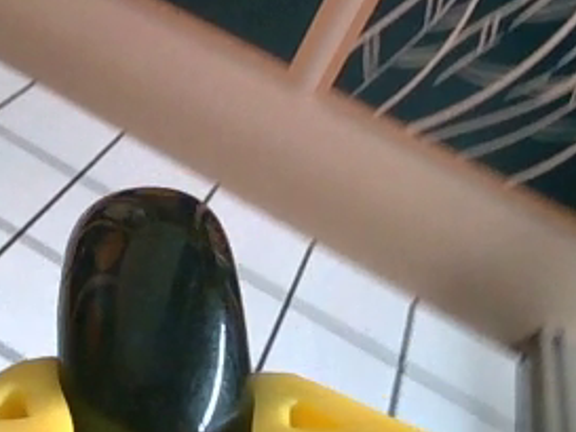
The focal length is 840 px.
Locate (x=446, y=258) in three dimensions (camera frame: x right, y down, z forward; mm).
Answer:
(145, 37, 829)

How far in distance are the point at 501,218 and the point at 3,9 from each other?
52.0cm

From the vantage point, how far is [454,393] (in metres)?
0.70

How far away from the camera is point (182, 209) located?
0.300 ft

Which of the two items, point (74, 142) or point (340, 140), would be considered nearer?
point (74, 142)

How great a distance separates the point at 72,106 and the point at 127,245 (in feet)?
2.34

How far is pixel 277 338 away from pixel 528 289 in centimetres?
28.4

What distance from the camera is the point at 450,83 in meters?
0.75

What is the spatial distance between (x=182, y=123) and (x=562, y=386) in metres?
0.41

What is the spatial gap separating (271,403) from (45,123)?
68.2cm

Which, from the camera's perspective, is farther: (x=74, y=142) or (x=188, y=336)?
(x=74, y=142)

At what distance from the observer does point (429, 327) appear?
756 mm

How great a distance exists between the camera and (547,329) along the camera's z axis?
0.84m

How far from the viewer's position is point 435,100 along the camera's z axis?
2.485ft

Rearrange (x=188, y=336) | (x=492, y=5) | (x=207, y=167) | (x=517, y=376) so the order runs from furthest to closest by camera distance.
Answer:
(x=207, y=167) → (x=517, y=376) → (x=492, y=5) → (x=188, y=336)

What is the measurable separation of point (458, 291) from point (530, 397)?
0.12 m

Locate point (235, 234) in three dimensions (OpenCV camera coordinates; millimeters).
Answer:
(-47, 16, 728)

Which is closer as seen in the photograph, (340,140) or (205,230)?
(205,230)

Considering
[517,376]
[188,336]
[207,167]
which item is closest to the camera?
[188,336]

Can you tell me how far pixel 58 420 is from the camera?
0.252ft

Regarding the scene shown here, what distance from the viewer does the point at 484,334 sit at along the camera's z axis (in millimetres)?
858

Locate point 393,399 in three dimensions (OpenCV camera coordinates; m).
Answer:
(0.075, 0.134, 0.663)

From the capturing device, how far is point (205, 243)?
0.09 m
